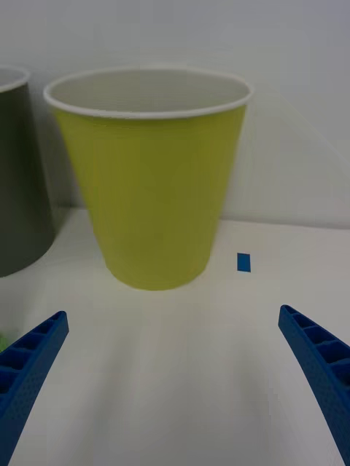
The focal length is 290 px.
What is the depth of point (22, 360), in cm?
11.6
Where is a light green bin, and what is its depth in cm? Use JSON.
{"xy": [150, 182], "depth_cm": 26.1}
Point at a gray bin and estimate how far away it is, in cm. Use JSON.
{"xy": [19, 175], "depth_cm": 33.1}
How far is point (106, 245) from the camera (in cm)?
34.3
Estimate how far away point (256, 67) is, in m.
0.351
